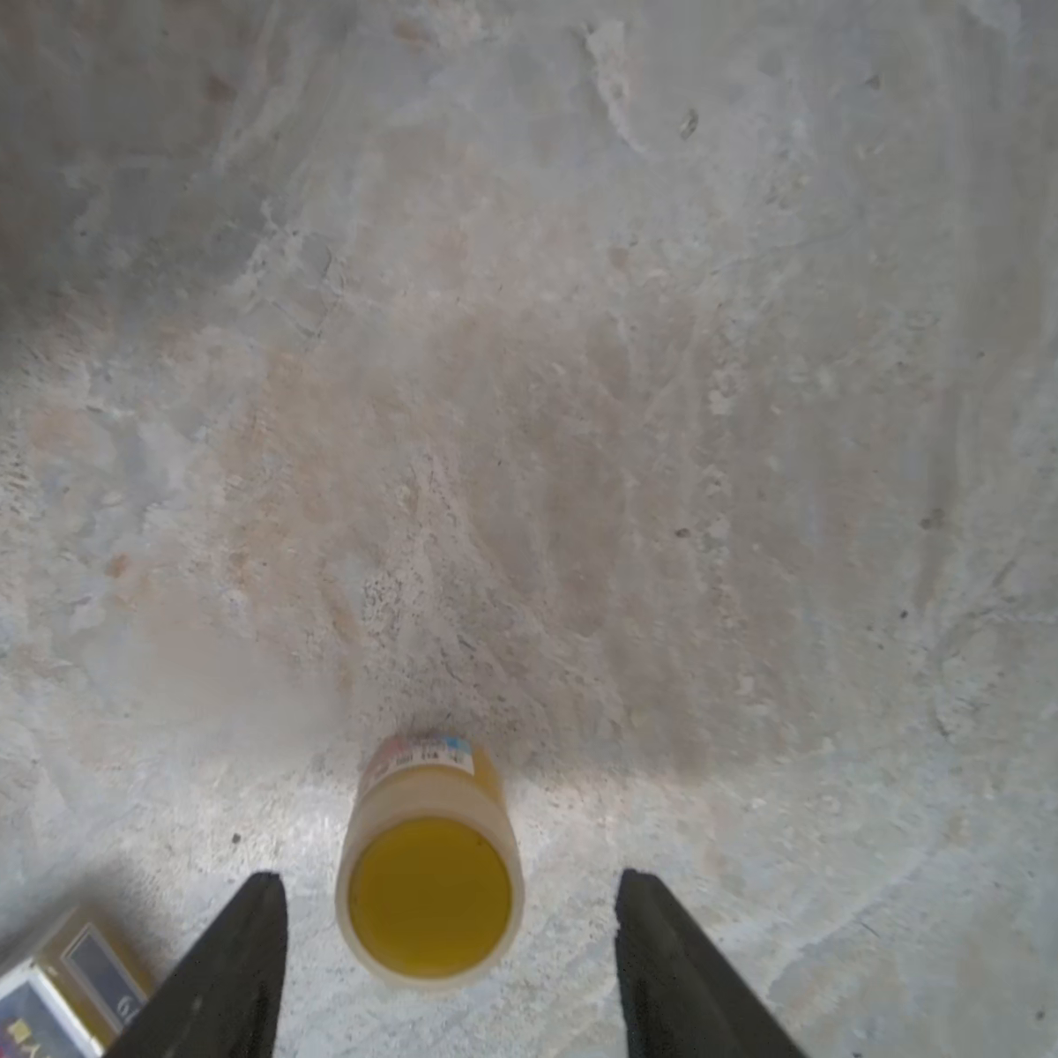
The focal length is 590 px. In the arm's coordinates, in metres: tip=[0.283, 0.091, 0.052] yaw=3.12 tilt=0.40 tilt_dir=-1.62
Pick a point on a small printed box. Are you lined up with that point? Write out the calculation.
Small printed box: pixel (55, 1004)
Spot straight below the gripper: (455, 852)
Gap right in the image ~ -0.084 m
Gap up in the image ~ -0.040 m
Image right, in the arm's axes = (cos(yaw), sin(yaw)) = (cos(3.12), sin(3.12)) = (-1.000, 0.022)
Image up, in the arm's axes = (-sin(yaw), cos(yaw)) = (-0.022, -1.000)
Move = gap right * image right + gap up * image up = -0.084 * (-1.000, 0.022) + (-0.040) * (-0.022, -1.000) = (0.085, 0.038) m
Target = tip + move = (0.283, 0.091) + (0.085, 0.038) = (0.368, 0.129) m
Length of the move = sqrt(0.085**2 + 0.038**2) = 0.093 m
Lined up (within 0.02 m)? 0.093 >= 0.02, so no
